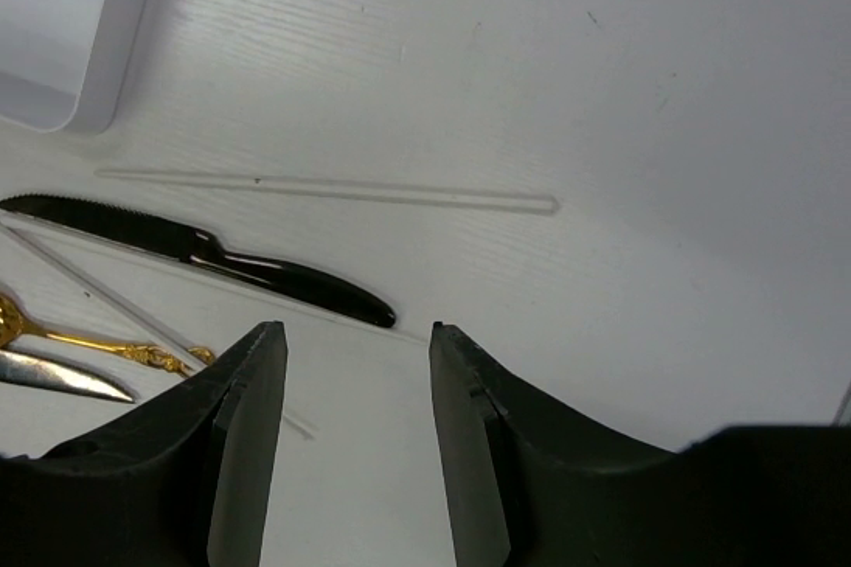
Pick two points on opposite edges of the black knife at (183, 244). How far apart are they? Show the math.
True span ≈ 20.0 cm
Opposite edges: (26, 195), (392, 309)
Apparent span = sqrt((392 - 26)^2 + (309 - 195)^2) = 383 px
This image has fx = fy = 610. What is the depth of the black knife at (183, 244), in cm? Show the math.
Distance = focal length * true span / apparent span = 610 * 20.0 / 383 = 31.9 cm
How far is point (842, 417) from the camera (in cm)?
29.7
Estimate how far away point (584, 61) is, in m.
0.288
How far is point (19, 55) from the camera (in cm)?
30.9
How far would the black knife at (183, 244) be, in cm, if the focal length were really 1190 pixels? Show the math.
Distance = focal length * true span / apparent span = 1190 * 20.0 / 383 = 62.1 cm
